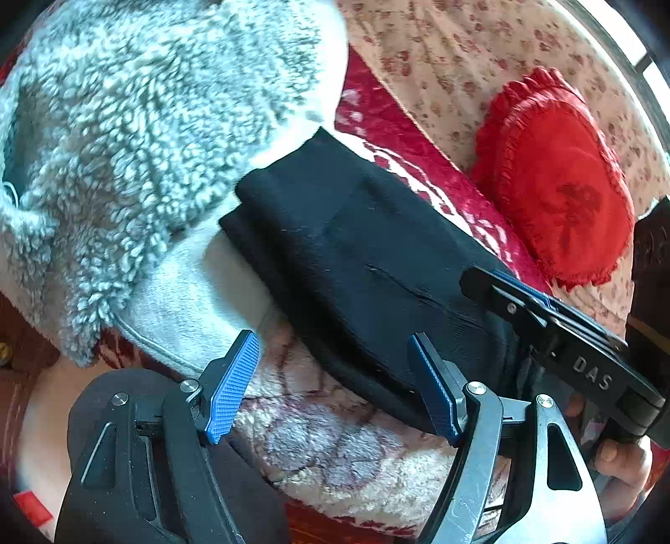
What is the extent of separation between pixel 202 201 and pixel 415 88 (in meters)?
0.441

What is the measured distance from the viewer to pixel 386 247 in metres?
0.164

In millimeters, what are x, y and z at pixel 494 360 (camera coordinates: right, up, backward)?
(126, -66, -163)

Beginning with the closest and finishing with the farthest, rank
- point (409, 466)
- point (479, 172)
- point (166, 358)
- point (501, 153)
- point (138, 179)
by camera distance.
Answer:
point (138, 179)
point (166, 358)
point (409, 466)
point (501, 153)
point (479, 172)

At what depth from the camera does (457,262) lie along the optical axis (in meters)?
0.180

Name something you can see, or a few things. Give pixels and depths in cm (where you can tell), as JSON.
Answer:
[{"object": "red heart cushion", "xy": [561, 179]}, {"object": "black pants", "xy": [360, 259], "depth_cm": 15.1}, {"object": "grey fleece garment", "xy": [125, 146]}]

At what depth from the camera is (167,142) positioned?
0.101m

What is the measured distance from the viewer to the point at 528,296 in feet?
0.351

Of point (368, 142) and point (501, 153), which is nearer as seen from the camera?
point (368, 142)

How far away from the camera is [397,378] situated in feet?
0.449

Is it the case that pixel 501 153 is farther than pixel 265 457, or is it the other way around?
pixel 501 153

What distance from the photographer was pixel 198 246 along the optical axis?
13.7cm

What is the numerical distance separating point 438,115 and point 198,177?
441mm

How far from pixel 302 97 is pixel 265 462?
0.284 meters

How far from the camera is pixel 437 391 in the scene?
0.249ft

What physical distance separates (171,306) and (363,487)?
176 millimetres

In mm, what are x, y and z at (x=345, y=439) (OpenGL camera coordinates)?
(9, -105, -140)

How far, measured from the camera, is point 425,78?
0.350 m
